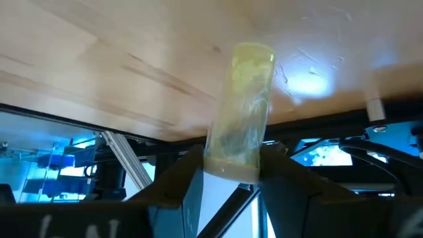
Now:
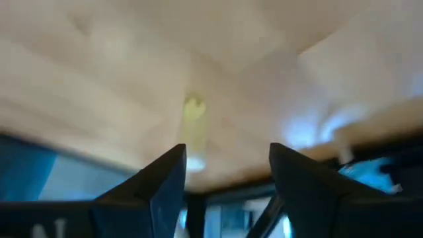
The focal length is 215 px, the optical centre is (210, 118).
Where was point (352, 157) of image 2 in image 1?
[383, 114]
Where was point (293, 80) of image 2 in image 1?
out of view
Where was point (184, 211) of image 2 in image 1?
[153, 165]
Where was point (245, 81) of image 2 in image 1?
out of view
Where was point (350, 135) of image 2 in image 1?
[403, 82]
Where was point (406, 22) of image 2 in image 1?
out of view
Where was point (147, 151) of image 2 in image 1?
[89, 95]
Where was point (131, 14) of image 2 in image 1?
out of view
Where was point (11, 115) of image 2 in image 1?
out of view
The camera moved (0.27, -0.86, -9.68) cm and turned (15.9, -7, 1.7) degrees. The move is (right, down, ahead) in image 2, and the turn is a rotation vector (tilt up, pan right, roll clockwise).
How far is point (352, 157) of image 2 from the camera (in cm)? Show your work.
Same point in image 1: (383, 114)
Lens distortion: small
With the camera's turn undone = (383, 114) rotated by (-15.9, 7, -1.7) degrees = (439, 172)
Parallax in x = 439 - 352 = 87 px
Pixels from centre = 439 - 210 = 229 px
Depth = (focal length × move right - pixels from centre × move ahead) / parallax = (215 × 0.27 - 229 × (-9.68)) / 87 = (58.05 - (-2216.72)) / 87 = 2274.77 / 87 = 26.1 cm
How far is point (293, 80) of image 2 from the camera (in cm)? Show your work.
Same point in image 1: out of view, so can't triangulate
Estimated depth ≈ 16.9 cm
